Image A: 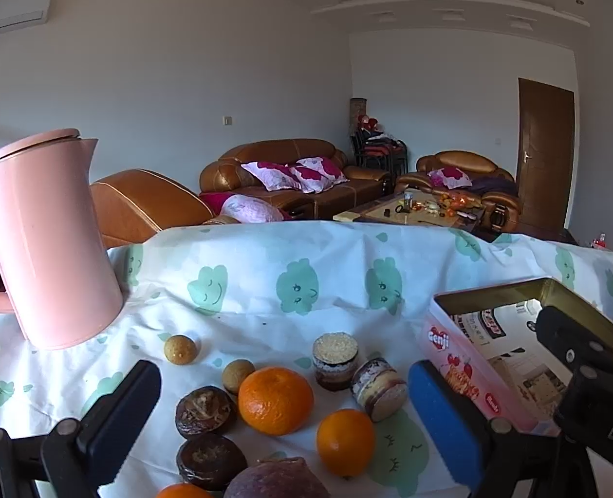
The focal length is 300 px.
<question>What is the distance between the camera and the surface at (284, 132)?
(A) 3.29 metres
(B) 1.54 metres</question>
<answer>A</answer>
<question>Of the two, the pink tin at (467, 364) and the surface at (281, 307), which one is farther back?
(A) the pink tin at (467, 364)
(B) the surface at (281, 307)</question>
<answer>B</answer>
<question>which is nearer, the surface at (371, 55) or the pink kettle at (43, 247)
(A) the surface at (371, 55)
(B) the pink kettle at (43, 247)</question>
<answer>B</answer>
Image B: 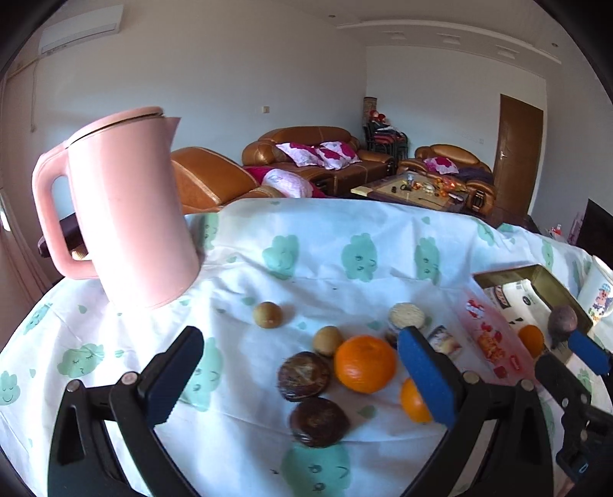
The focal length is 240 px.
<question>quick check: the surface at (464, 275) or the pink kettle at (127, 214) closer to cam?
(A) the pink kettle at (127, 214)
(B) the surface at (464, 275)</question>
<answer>A</answer>
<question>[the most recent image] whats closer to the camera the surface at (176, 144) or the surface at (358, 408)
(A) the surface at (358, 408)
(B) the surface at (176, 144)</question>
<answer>A</answer>
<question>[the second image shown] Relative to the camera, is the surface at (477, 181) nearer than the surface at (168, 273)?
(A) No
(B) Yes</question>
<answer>A</answer>
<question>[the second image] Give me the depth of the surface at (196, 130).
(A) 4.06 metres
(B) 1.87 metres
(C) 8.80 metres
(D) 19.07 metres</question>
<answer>B</answer>
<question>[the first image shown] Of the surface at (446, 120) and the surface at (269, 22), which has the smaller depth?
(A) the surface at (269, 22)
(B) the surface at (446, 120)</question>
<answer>A</answer>
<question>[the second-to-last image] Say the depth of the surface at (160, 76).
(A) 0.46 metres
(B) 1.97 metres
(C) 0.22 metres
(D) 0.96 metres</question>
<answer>B</answer>
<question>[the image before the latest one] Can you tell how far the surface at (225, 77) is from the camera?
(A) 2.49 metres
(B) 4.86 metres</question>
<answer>A</answer>
